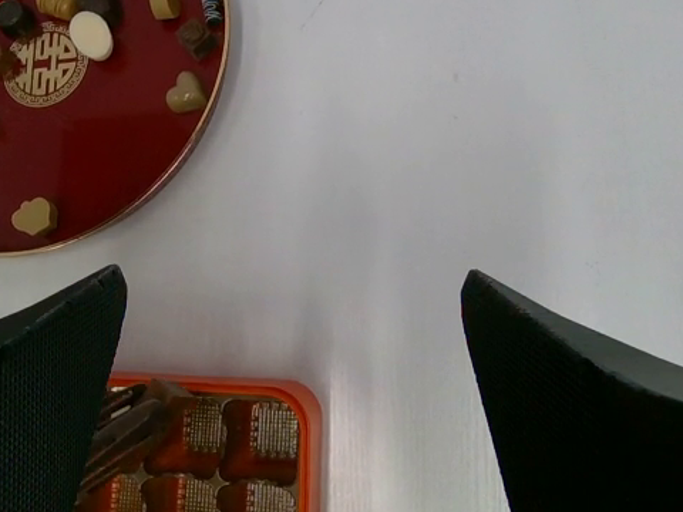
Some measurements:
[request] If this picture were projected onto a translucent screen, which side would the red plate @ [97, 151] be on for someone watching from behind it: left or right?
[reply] right
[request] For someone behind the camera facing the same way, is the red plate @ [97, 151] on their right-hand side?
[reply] no
